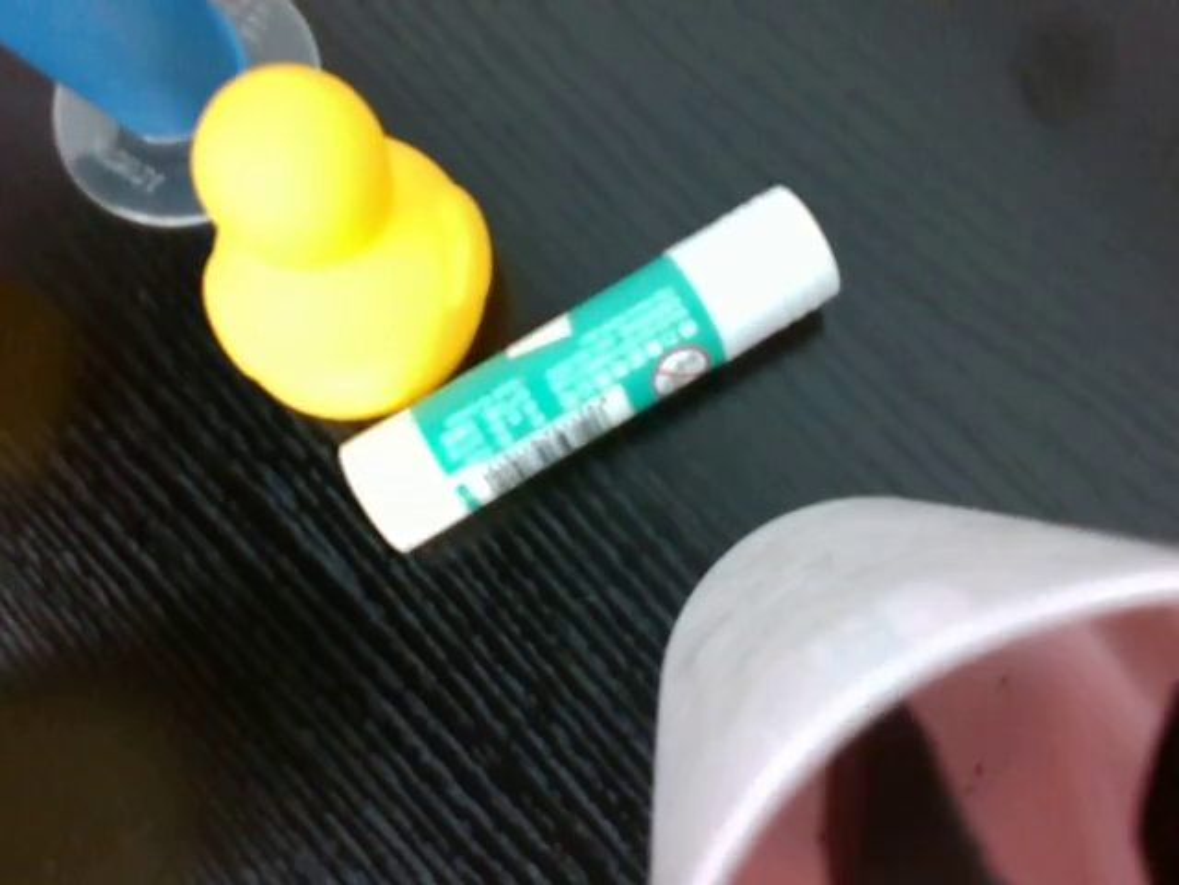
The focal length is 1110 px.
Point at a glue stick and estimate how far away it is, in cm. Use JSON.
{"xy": [756, 271], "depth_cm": 19.2}
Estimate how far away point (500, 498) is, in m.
0.204
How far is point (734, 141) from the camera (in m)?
0.216
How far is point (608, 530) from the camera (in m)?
0.203
